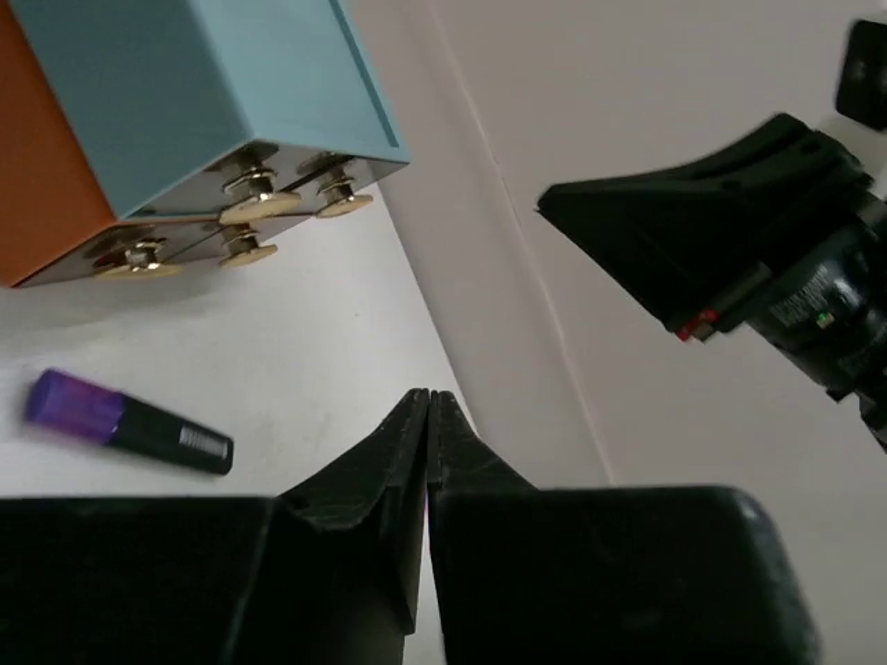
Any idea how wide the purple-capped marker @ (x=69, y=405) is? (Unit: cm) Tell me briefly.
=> Something like 2.3 centimetres.
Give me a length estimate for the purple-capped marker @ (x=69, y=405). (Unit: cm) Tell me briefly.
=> Somewhere around 10.2 centimetres.
